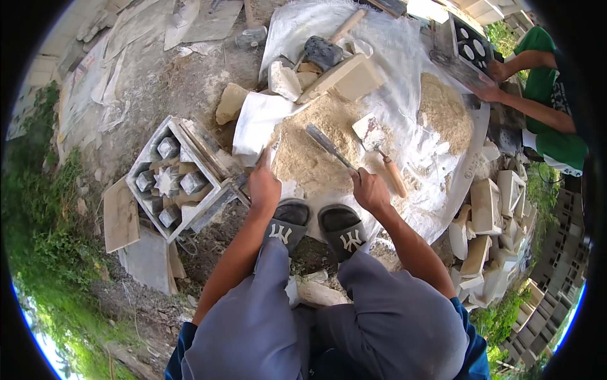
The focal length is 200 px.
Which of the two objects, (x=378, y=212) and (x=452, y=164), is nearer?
(x=378, y=212)

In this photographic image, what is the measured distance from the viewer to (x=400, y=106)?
1.532 feet

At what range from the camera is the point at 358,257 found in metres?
0.40

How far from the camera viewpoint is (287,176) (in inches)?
20.61

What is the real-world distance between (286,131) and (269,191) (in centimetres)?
17.6

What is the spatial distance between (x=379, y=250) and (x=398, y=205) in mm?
158

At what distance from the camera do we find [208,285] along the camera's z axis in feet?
0.99

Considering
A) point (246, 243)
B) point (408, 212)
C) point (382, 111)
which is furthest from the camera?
point (408, 212)

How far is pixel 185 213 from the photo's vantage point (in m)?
0.41

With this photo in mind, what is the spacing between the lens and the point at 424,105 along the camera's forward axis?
0.47 metres

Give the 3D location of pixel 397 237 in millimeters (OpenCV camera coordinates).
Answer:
(222, 94, 398)

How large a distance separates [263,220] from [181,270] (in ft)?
1.36

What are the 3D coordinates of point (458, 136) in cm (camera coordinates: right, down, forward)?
(54.7, -20.8, 47.9)

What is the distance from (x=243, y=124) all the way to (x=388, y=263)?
0.62 m

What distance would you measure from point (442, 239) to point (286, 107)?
2.404 ft

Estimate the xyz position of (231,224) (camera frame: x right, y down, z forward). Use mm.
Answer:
(-205, 83, 557)

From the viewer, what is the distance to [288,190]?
52.9cm

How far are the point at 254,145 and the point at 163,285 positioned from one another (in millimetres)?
566

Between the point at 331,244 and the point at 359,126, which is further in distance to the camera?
the point at 331,244

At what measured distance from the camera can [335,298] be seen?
1.781ft

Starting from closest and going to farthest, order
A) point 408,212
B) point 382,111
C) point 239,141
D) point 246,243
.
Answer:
point 246,243 < point 239,141 < point 382,111 < point 408,212

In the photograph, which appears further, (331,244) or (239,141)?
(331,244)

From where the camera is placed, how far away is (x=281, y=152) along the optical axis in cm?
50.7
